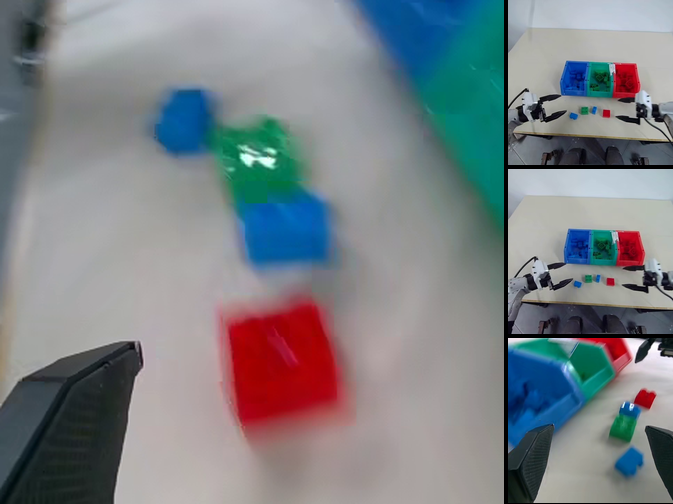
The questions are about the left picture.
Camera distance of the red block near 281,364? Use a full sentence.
The camera's distance to the red block near 281,364 comes out to 0.16 meters.

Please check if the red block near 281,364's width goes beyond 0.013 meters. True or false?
true

